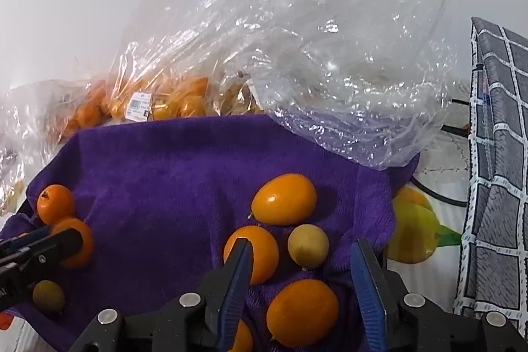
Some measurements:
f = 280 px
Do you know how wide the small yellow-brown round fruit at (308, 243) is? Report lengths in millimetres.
24 mm
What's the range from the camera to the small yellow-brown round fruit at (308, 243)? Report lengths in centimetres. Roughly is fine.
15 cm
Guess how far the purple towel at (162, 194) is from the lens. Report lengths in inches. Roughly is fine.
9 in
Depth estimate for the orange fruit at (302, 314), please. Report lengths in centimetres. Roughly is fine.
12 cm
